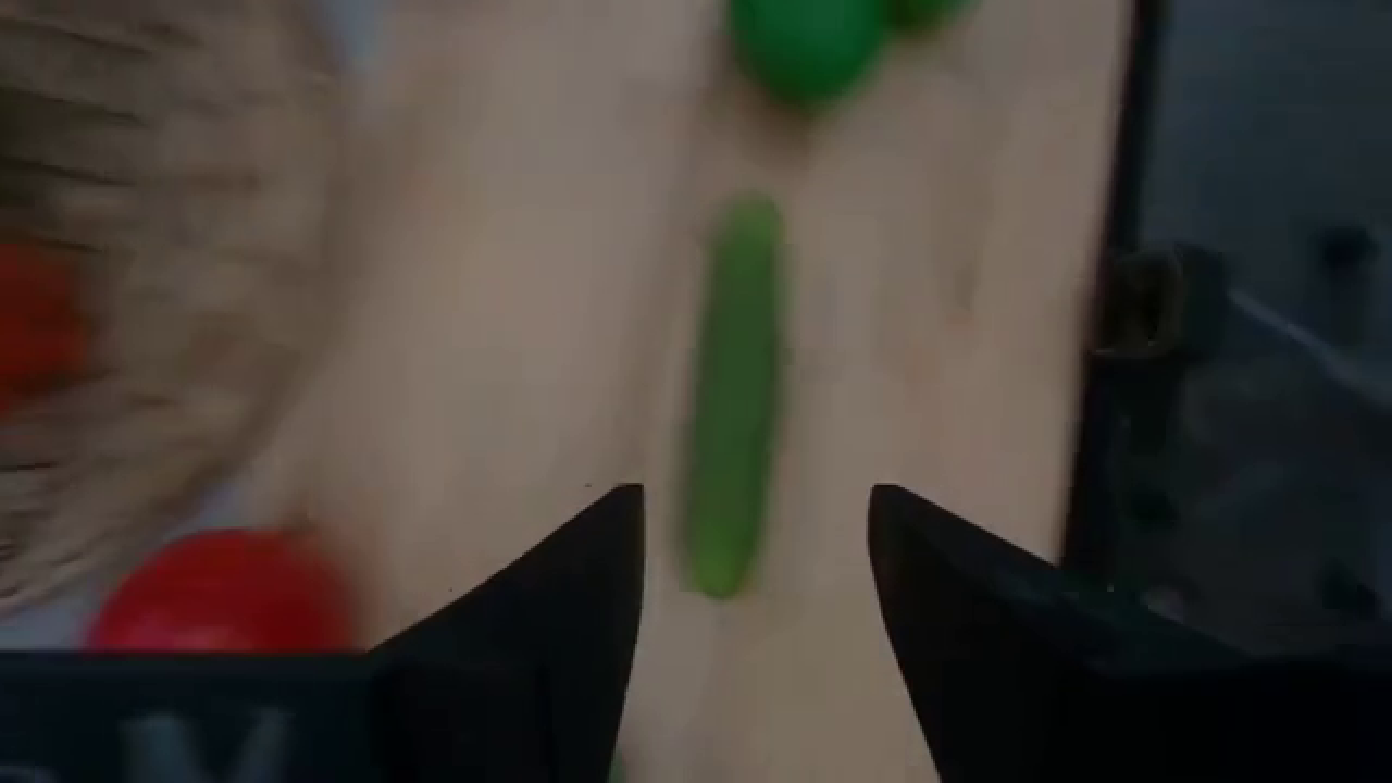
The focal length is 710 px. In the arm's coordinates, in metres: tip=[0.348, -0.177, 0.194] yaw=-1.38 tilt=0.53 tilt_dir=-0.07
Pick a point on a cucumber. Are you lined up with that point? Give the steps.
Cucumber: pixel (738, 392)
Going straight down, the gripper lands at: (655, 517)
Gap right in the image ~ 0.030 m
Gap up in the image ~ 0.050 m
Image right, in the arm's axes = (cos(yaw), sin(yaw)) = (cos(-1.38), sin(-1.38)) = (0.190, -0.982)
Image up, in the arm's axes = (-sin(yaw), cos(yaw)) = (0.982, 0.190)
Move = gap right * image right + gap up * image up = 0.030 * (0.190, -0.982) + 0.050 * (0.982, 0.190) = (0.055, -0.020) m
Target = tip + move = (0.348, -0.177) + (0.055, -0.020) = (0.403, -0.197) m
Length of the move = sqrt(0.055**2 + (-0.020)**2) = 0.059 m
Lined up (within 0.02 m)? 0.059 >= 0.02, so no
